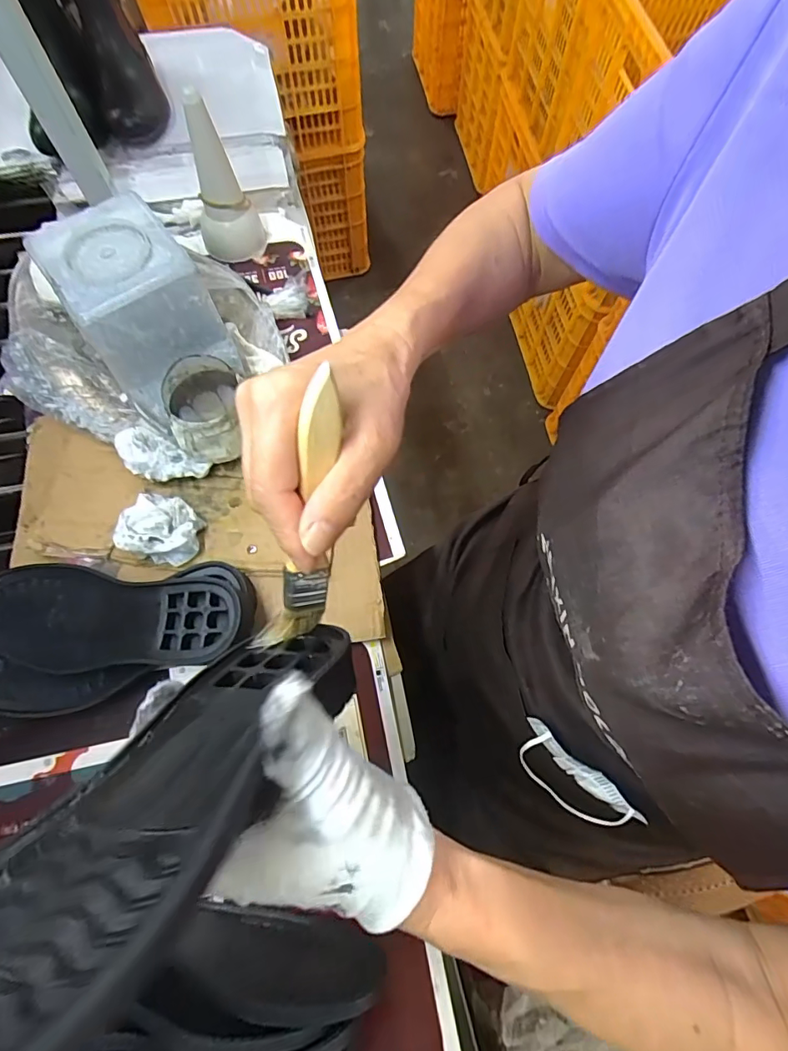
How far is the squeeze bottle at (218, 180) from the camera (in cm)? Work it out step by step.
Opposite edges: (185, 89), (243, 262)
Actual span ≈ 18.5 cm
Span in pixels = √((243 − 185)² + (262 − 89)²) = 182 px
Focal length ≈ 480 px
Distance = focal length × actual span / span in pixels = 480 × 18.5 / 182 = 48.8 cm
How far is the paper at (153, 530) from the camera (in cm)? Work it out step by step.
Opposite edges: (113, 530), (204, 530)
Actual span ≈ 7.6 cm
Span in pixels = 204 − 113 = 91 px
Distance = focal length × actual span / span in pixels = 480 × 7.6 / 91 = 40.1 cm
